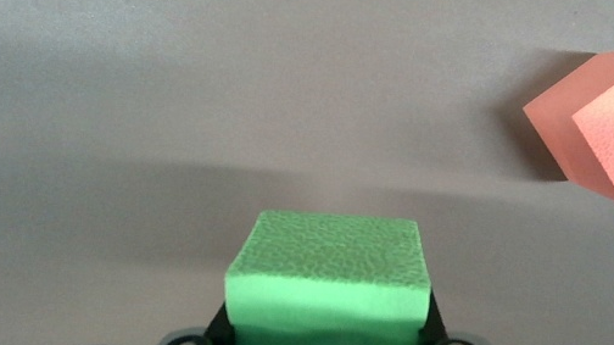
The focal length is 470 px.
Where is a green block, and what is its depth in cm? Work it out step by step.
Position in the image: (328, 290)
Edge pixels: (232, 320), (424, 320)
Size in the image = 424 − 232 = 192 px
True size ≈ 5.3 cm
Depth = focal length × true size ÷ size in the image = 470 × 5.3 ÷ 192 = 13.0 cm
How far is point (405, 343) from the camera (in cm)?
12.5
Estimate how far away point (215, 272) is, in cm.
29.8
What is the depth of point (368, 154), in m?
0.294
